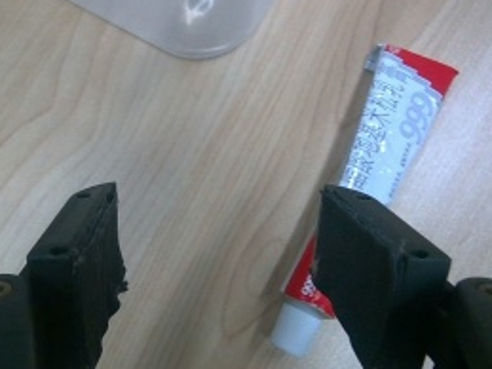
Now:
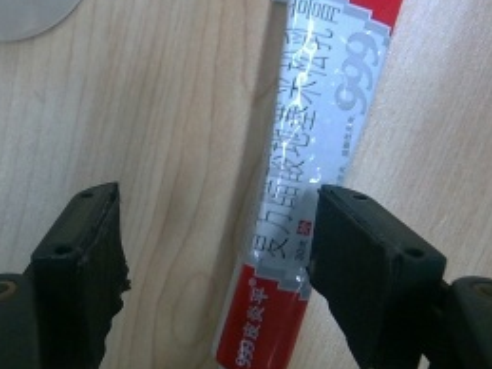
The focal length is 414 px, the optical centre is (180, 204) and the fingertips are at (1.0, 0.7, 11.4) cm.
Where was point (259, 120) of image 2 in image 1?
[342, 140]
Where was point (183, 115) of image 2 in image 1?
[290, 126]
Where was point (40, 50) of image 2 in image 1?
[204, 69]
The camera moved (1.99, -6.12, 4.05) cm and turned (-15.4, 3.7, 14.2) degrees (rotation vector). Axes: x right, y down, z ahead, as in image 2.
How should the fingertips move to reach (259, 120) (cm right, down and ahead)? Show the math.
In image 1: (342, 140)
Lens distortion: small
Corrected for the turn = (342, 140) rotated by (15.4, -3.7, -14.2) degrees = (289, -17)
Parallax in y = -17 - 120 = -137 px
Pixels from centre = -17 - 204 = -221 px
Depth = (focal length × move down - pixels from centre × move ahead) / parallax = (414 × (-6.12) - (-221) × 4.05) / (-137) = (-2533.68 - (-895.05)) / (-137) = -1638.63 / (-137) = 12.0 cm
Right of the camera = (x - centre x) × depth / focal length = (259 - 180) × 12.0 / 414 = 2.3 cm
Down from the camera = (y - centre y) × depth / focal length = (120 - 204) × 12.0 / 414 = -2.4 cm
Offset = (right, down, depth) - fingertips = (2.3, -2.4, 12.0) - (1.0, 0.7, 11.4) = (1.3, -3.1, 0.6) cm
Would closing now pinch that exact spot? no
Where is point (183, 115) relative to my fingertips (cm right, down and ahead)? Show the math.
In image 1: (290, 126)
Lens distortion: small
Corrected for the turn = (290, 126) rotated by (15.4, -3.7, -14.2) degrees = (233, -20)
Parallax in y = -20 - 115 = -135 px
Pixels from centre = -20 - 204 = -224 px
Depth = (focal length × move down - pixels from centre × move ahead) / parallax = (414 × (-6.12) - (-224) × 4.05) / (-135) = (-2533.68 - (-907.2)) / (-135) = -1626.48 / (-135) = 12.0 cm
Right of the camera = (x - centre x) × depth / focal length = (183 - 180) × 12.0 / 414 = 0.1 cm
Down from the camera = (y - centre y) × depth / focal length = (115 - 204) × 12.0 / 414 = -2.6 cm
Offset = (right, down, depth) - fingertips = (0.1, -2.6, 12.0) - (1.0, 0.7, 11.4) = (-0.9, -3.3, 0.6) cm
Would closing now pinch that exact spot? no
